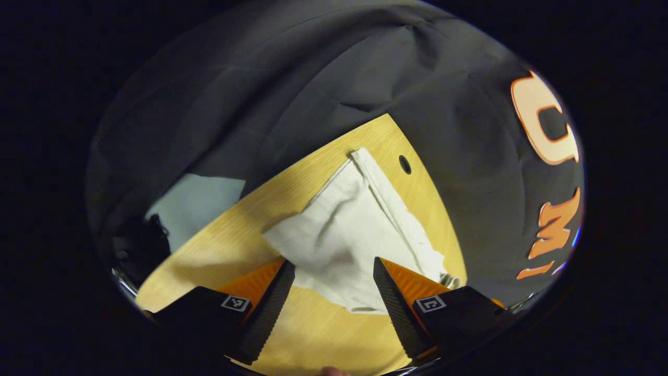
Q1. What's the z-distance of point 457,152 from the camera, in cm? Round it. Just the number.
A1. 39

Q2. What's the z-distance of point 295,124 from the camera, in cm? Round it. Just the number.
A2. 39

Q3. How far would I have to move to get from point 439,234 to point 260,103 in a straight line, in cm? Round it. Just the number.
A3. 63

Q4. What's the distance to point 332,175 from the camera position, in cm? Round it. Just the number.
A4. 20

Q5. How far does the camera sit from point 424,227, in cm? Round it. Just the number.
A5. 33

